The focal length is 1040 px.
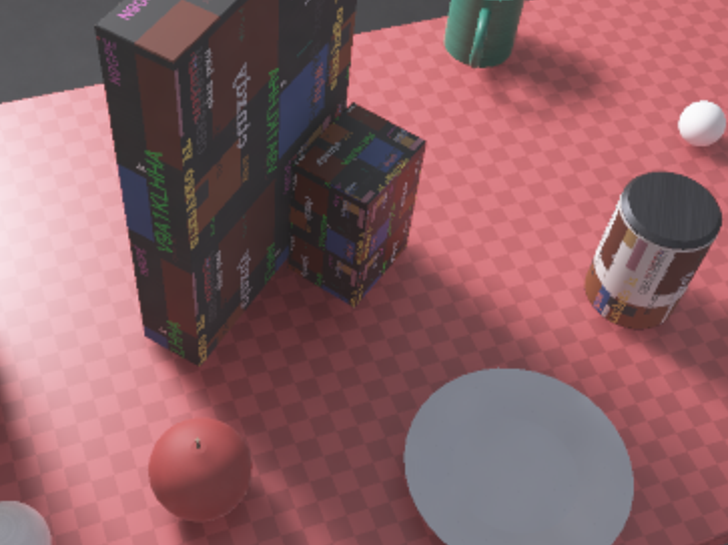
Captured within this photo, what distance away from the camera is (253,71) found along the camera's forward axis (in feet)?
2.060

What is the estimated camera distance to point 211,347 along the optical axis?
0.776 meters

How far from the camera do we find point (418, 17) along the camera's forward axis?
221.2 cm

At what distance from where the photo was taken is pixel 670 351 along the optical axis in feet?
2.687

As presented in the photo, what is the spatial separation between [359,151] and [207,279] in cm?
14.4

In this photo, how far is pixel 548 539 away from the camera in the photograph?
0.705m

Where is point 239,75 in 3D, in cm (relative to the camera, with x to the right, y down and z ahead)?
(-7.3, -11.5, 61.3)

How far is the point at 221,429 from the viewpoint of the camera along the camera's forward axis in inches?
26.72

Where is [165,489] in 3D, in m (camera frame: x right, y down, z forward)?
(-0.128, 0.140, 0.661)

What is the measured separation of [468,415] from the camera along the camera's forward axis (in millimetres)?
759

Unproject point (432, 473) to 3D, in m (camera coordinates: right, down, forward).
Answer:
(0.048, 0.141, 0.725)

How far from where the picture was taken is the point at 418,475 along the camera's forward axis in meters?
0.719

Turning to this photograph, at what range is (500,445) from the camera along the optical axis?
29.56 inches
